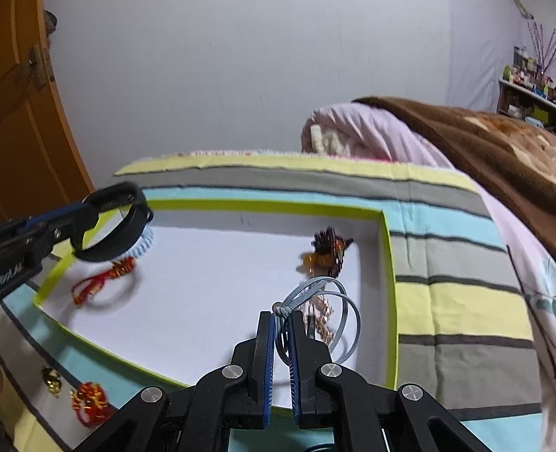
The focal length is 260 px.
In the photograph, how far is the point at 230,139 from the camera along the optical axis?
49.04 inches

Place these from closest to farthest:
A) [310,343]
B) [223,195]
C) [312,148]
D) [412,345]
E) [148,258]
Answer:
[310,343] → [412,345] → [148,258] → [223,195] → [312,148]

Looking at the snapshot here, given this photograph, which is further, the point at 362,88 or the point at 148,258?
the point at 362,88

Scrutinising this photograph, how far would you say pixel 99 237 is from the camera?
9.28 inches

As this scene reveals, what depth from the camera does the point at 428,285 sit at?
0.168m

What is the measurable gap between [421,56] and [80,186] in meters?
1.838

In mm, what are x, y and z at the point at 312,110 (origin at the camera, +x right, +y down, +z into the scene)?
(172, -592, 1240)

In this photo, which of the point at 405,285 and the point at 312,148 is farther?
the point at 312,148

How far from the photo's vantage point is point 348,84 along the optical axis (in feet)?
3.887

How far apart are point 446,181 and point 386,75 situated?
1.251 meters

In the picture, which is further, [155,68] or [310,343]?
[155,68]

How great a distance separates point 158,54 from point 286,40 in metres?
0.580

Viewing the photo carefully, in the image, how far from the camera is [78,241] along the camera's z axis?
140 mm

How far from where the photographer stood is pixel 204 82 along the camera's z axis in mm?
1038

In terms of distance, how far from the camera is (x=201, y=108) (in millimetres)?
1111

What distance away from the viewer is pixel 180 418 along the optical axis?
55mm

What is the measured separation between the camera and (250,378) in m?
0.071

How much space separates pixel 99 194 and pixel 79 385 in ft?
0.473

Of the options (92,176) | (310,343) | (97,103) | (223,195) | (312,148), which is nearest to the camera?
(310,343)

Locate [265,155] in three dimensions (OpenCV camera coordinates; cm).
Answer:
(-1.7, -10.3, 36.7)

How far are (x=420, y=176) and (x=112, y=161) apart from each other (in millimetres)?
1357

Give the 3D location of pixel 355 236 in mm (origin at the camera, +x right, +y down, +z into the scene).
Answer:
(64, 8, 208)

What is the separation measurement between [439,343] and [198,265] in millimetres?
191
